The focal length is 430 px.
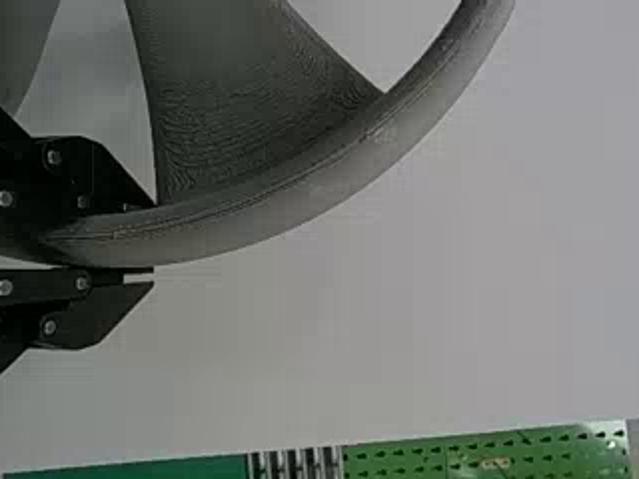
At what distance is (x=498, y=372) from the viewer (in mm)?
286

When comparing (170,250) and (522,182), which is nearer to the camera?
(170,250)

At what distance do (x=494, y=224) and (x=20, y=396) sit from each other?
343 millimetres

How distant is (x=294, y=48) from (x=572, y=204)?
0.234 m

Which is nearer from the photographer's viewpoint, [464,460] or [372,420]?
[372,420]

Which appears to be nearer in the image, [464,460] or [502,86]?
[502,86]

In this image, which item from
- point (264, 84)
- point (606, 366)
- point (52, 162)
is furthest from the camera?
point (606, 366)

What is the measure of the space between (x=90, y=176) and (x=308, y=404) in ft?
0.718

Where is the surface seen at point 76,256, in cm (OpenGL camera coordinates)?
(-6.4, -0.5, -11.5)

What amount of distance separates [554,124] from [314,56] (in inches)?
8.62

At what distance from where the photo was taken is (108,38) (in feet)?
0.967

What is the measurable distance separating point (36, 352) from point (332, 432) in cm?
20.8

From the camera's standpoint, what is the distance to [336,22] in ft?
0.956

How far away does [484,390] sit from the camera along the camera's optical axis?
0.938 ft

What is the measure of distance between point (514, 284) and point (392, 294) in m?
0.082

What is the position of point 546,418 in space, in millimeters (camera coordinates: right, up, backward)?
(153, -121, -285)

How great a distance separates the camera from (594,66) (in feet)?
0.939

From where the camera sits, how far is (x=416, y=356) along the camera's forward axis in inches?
11.33

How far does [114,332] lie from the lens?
29.3 centimetres

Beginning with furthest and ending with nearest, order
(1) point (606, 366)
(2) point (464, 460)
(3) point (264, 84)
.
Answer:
1. (2) point (464, 460)
2. (1) point (606, 366)
3. (3) point (264, 84)

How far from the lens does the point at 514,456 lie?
1.123m

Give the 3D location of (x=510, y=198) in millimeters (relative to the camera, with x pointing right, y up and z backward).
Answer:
(128, 28, -287)

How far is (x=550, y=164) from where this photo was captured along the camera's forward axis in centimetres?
28.7
